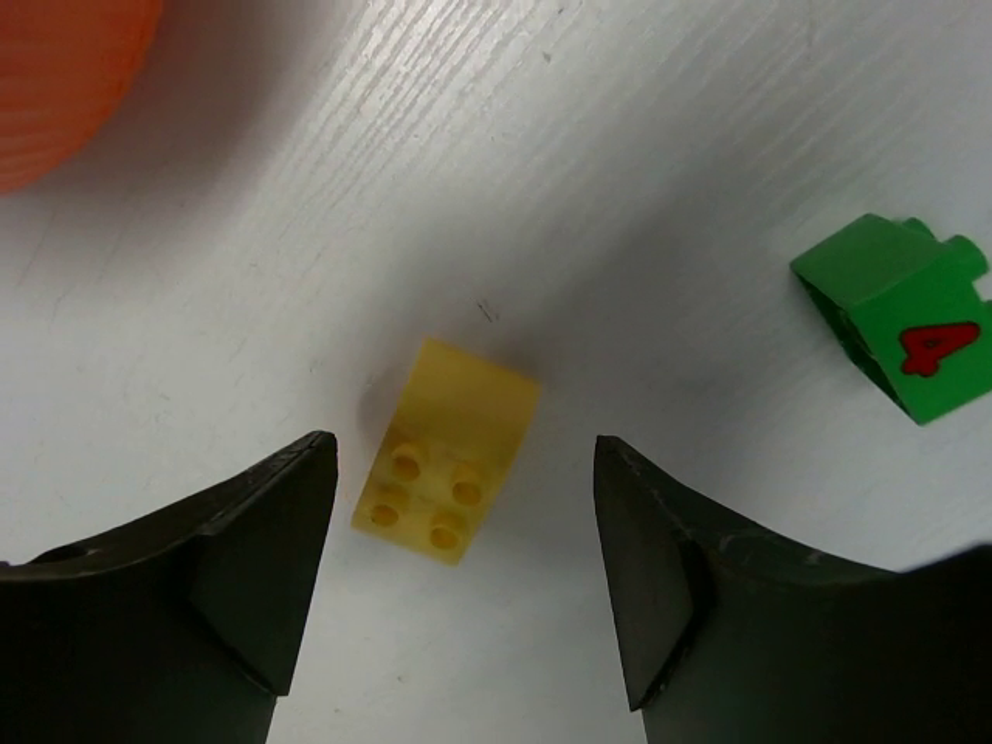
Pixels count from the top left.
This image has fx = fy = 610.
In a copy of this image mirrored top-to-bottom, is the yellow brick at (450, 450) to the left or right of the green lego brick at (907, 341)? Left.
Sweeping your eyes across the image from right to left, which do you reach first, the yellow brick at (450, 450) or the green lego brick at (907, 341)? The green lego brick.
